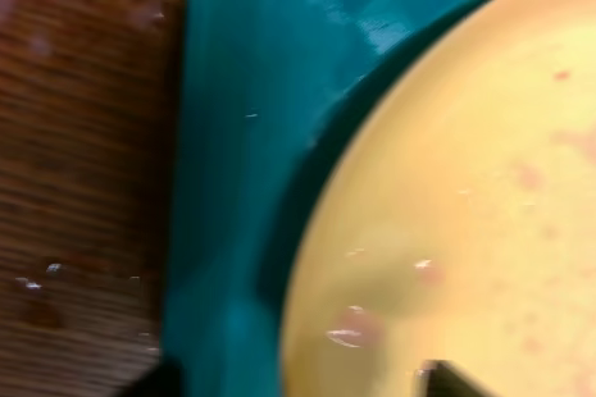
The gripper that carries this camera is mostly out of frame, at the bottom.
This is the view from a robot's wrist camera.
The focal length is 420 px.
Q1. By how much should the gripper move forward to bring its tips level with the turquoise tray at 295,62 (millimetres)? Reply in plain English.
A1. Only counting the approach direction, the turquoise tray at 295,62 is forward of the fingertip plane by 38 mm.

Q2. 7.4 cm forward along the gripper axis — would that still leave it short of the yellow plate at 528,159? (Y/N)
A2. N

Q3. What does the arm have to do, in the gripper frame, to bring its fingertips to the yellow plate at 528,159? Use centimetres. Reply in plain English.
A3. The TCP reaches the yellow plate at 528,159 after a tool-frame translation of 6.0 cm to the right, 4.1 cm up and 3.6 cm forward.

